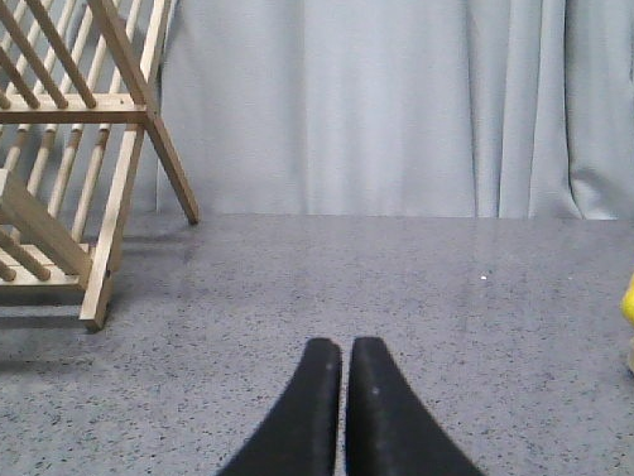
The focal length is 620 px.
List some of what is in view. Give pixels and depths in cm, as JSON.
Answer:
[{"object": "wooden dish rack", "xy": [44, 130], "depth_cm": 55.9}]

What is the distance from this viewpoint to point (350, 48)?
70.0 cm

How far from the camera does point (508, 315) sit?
17.79 inches

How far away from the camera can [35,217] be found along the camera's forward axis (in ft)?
1.20

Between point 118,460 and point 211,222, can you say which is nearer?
point 118,460

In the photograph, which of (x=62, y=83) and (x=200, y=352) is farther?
(x=62, y=83)

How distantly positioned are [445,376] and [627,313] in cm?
10.7

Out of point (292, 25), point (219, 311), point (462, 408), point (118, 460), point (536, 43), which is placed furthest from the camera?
point (292, 25)

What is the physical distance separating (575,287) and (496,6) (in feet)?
1.08

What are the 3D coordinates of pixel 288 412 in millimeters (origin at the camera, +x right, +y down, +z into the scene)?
(-4, 24, 87)

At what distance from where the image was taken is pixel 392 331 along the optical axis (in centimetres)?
42.9

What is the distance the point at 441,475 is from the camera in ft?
0.24

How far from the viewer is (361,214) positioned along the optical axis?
73.8 centimetres

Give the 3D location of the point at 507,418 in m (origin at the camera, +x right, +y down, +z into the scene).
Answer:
(0.099, 0.094, 0.327)

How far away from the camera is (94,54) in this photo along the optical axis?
603mm

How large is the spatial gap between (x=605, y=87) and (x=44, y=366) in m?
0.58

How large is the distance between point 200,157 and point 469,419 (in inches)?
19.35

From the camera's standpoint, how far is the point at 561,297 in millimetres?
483
